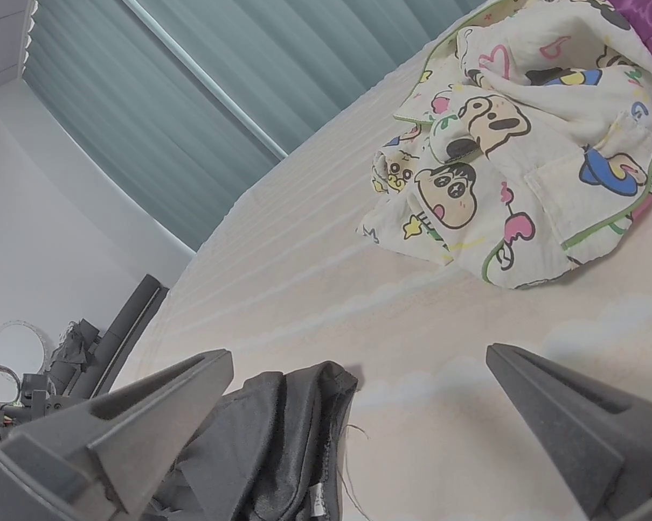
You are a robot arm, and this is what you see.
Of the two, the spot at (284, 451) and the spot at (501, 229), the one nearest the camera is the spot at (501, 229).
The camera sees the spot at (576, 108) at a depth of 9.0 centimeters.
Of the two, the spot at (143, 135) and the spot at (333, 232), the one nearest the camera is the spot at (333, 232).
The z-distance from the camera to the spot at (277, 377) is 22.4 centimeters.
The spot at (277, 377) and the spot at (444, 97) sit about 26.6 centimeters from each other.
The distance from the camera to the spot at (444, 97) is 19.1 centimeters.
